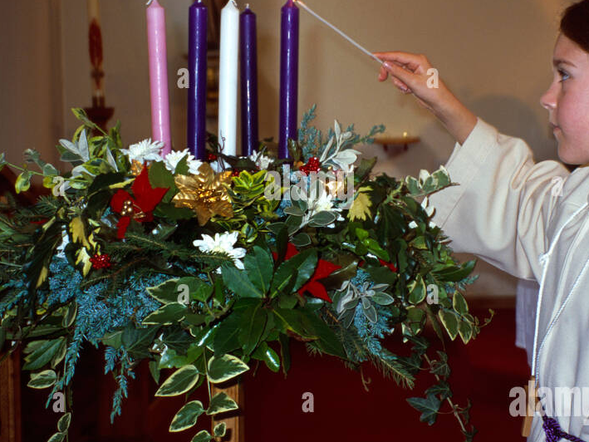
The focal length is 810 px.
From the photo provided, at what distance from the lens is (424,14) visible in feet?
17.6

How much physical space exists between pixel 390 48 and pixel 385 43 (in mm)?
68

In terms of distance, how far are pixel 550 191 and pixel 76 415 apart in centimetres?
218

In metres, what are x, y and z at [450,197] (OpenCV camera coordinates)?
(0.29, -0.04, 1.50)

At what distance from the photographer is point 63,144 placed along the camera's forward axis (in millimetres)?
955

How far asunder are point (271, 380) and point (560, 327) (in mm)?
2737

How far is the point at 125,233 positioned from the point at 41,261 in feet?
0.30

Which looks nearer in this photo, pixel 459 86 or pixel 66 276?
pixel 66 276

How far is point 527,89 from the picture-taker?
537cm

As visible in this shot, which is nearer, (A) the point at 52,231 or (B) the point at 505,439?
(A) the point at 52,231

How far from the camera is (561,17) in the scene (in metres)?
1.31

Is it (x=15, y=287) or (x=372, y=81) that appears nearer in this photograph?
(x=15, y=287)

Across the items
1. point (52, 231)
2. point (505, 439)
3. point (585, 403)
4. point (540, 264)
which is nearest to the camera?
point (52, 231)

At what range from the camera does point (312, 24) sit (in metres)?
5.50

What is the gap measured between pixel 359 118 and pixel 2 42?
2338 mm

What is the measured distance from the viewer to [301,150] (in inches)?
40.5

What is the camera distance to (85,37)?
215 inches

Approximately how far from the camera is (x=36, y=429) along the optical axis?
9.54 ft

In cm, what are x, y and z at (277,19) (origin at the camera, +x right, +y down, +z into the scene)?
(-12, -140, 564)

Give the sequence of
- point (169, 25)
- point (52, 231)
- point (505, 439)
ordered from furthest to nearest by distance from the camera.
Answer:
point (169, 25) → point (505, 439) → point (52, 231)

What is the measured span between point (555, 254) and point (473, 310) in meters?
3.43

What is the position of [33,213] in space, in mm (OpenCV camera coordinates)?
(-310, -9, 971)

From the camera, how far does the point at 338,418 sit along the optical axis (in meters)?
3.35
